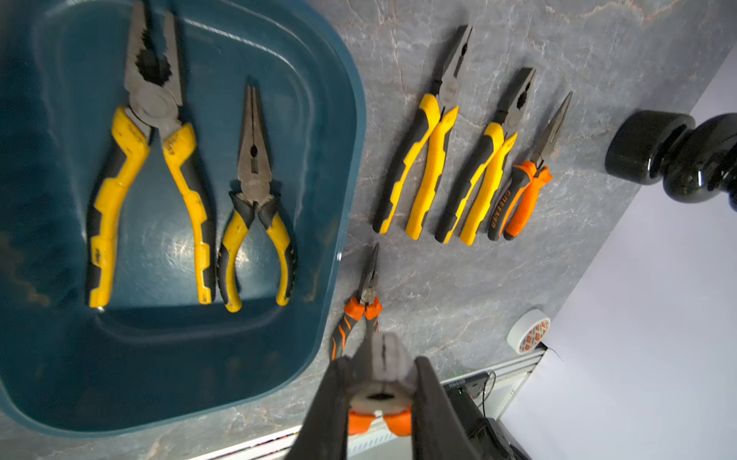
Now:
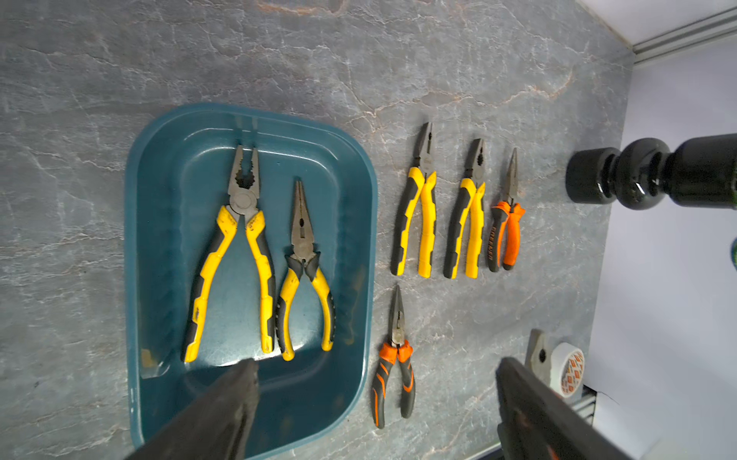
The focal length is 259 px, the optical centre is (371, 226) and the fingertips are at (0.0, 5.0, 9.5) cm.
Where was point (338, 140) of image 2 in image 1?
[308, 28]
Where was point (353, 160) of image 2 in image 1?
[334, 70]
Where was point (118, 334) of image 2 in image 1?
out of view
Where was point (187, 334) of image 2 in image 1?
[89, 277]
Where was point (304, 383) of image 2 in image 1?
[254, 332]
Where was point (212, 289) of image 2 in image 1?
[121, 224]
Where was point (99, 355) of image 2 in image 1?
out of view
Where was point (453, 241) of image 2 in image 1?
[456, 202]
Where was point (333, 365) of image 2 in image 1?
[287, 320]
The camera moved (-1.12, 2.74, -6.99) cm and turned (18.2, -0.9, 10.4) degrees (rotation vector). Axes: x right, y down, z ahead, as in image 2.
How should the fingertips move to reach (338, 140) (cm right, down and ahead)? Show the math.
In image 1: (308, 28)
Lens distortion: small
With the camera's turn undone = (308, 28) rotated by (-18.2, 0.9, -10.4) degrees = (299, 147)
Shift in x = 299 - 338 = -39 px
Pixels from centre = 299 - 371 = -72 px
Depth = (focal length * move right - pixels from centre * move ahead) / shift = (259 * (-1.12) - (-72) * (-6.99)) / (-39) = (-290.08 - 503.28) / (-39) = -793.36 / (-39) = 20.3 cm
Right of the camera ≈ -2.6 cm
Down from the camera ≈ -6.3 cm
Offset = (right, down, depth) - fingertips = (-2.6, -6.3, 20.3) - (0.0, 5.0, 9.5) = (-2.6, -11.3, 10.8) cm
Would the fingertips close on that exact spot? no
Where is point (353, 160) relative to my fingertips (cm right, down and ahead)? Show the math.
In image 1: (334, 70)
Lens distortion: small
With the camera's turn undone = (334, 70) rotated by (-18.2, 0.9, -10.4) degrees = (325, 174)
Shift in x = 325 - 353 = -28 px
Pixels from centre = 325 - 371 = -46 px
Depth = (focal length * move right - pixels from centre * move ahead) / shift = (259 * (-1.12) - (-46) * (-6.99)) / (-28) = (-290.08 - 321.54) / (-28) = -611.62 / (-28) = 21.8 cm
Right of the camera ≈ -1.5 cm
Down from the camera ≈ -5.3 cm
Offset = (right, down, depth) - fingertips = (-1.5, -5.3, 21.8) - (0.0, 5.0, 9.5) = (-1.5, -10.3, 12.3) cm
Would the fingertips close on that exact spot? no
